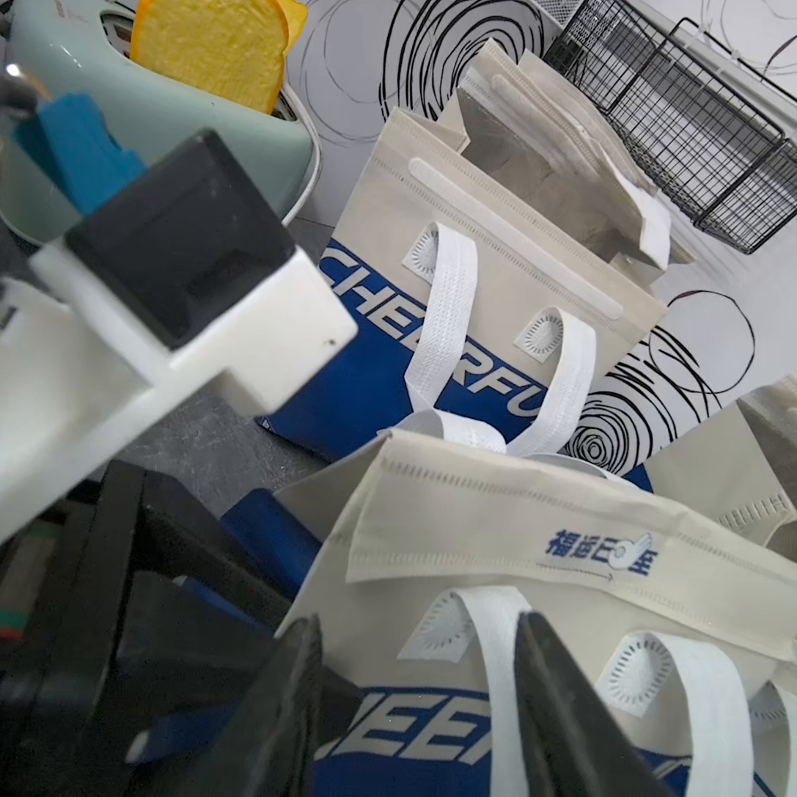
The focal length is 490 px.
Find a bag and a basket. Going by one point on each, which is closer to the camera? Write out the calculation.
Bag: pixel (523, 283), depth ≈ 29.6 cm
Basket: pixel (664, 81), depth ≈ 60.7 cm
Comparison: 29.6 < 60.7
Closer: bag
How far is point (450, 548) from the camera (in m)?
0.124
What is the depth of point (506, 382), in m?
0.330
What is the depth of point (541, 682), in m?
0.075
